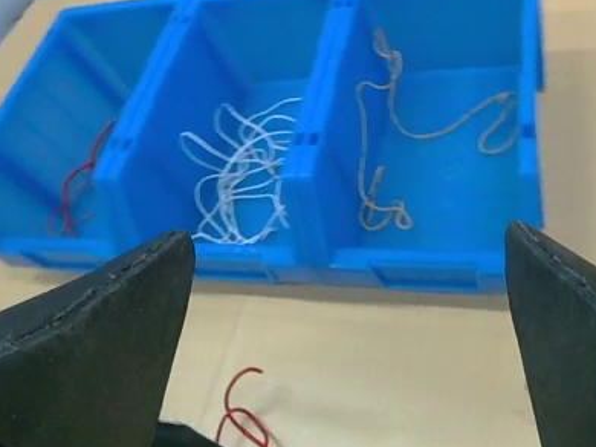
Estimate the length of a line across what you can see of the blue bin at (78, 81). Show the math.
True size ≈ 24.2 cm
Edges: (27, 263), (91, 6)
Apparent size = sqrt((91 - 27)^2 + (263 - 6)^2) = 265 px
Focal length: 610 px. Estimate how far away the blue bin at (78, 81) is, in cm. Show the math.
Depth = focal length * true size / apparent size = 610 * 24.2 / 265 = 55.7 cm
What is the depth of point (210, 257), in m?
0.444
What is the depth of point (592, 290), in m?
0.098
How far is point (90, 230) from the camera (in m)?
0.553
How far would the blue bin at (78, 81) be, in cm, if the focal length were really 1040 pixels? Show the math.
Depth = focal length * true size / apparent size = 1040 * 24.2 / 265 = 95.0 cm
